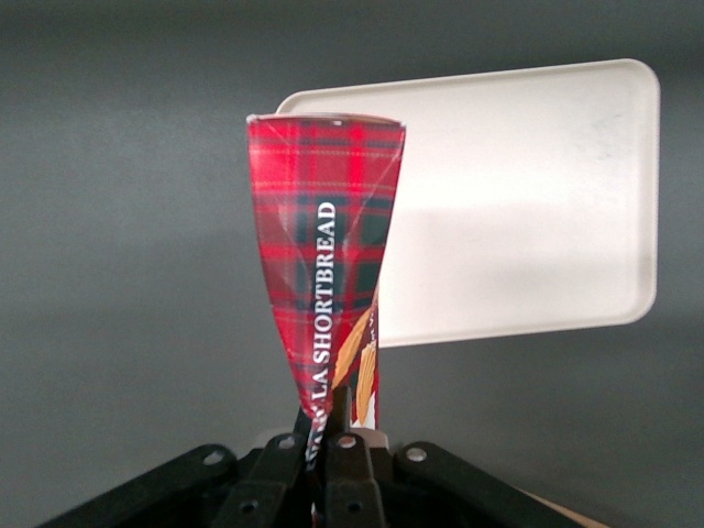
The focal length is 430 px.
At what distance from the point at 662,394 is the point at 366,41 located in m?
0.491

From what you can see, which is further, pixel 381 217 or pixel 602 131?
pixel 602 131

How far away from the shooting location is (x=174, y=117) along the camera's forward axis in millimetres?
426

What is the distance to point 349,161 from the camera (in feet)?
0.345

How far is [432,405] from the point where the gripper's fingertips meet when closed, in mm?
341

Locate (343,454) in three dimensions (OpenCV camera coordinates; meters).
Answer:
(-0.003, 0.049, 0.112)

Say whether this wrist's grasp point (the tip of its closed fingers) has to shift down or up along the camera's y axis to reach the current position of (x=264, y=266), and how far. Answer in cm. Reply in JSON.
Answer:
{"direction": "up", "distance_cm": 5.3}

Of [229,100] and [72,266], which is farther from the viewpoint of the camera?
[72,266]

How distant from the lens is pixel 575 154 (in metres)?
0.429

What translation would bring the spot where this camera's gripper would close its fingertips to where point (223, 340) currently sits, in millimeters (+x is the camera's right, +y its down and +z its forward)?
(-131, 25, 300)

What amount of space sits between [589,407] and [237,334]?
0.398 m

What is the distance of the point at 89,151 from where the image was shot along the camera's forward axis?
0.432 meters

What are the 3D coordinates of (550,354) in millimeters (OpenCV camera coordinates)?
(213, 93, 463)

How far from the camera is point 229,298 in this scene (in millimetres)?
456

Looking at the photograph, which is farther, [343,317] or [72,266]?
[72,266]

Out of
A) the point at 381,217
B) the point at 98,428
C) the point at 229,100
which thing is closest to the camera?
the point at 381,217

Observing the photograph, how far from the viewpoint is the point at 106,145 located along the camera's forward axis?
43.0 centimetres

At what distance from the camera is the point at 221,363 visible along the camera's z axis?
46.8cm

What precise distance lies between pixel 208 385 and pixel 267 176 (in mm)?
421

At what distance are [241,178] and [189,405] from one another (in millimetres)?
258

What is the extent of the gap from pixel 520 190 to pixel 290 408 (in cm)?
34.0

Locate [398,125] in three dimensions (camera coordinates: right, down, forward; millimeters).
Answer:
(11, -36, 106)

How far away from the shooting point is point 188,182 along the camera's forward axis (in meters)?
0.436

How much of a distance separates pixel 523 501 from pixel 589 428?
464 millimetres

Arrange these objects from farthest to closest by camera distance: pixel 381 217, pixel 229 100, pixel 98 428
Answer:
pixel 98 428 > pixel 229 100 > pixel 381 217

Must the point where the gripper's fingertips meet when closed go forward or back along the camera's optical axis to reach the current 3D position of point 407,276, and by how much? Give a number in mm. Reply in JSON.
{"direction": "forward", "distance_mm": 286}

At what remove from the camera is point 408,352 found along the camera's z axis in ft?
1.525
